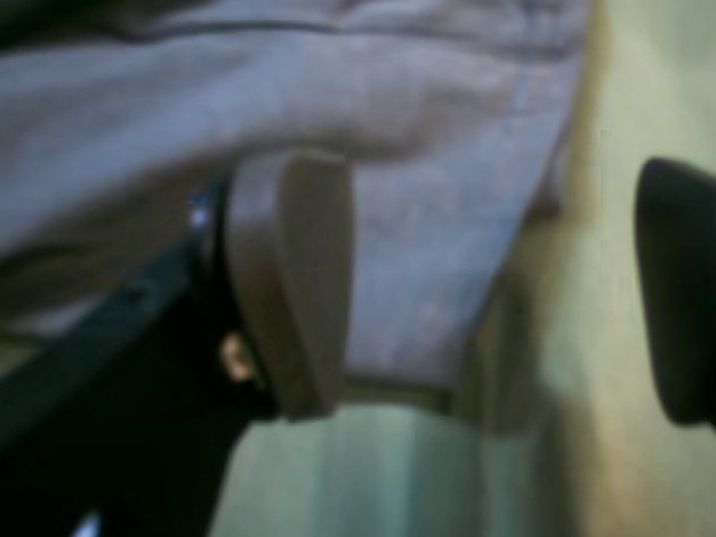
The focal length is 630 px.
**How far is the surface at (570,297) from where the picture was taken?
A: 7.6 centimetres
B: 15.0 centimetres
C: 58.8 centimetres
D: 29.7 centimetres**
B: 15.0 centimetres

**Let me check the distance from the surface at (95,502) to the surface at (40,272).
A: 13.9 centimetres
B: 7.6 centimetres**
A: 13.9 centimetres

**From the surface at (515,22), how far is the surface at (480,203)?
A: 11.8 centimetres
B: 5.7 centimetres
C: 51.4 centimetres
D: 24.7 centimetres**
B: 5.7 centimetres

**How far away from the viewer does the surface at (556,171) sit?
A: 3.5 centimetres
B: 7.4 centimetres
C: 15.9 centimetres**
C: 15.9 centimetres

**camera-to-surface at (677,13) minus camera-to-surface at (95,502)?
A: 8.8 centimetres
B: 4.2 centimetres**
A: 8.8 centimetres

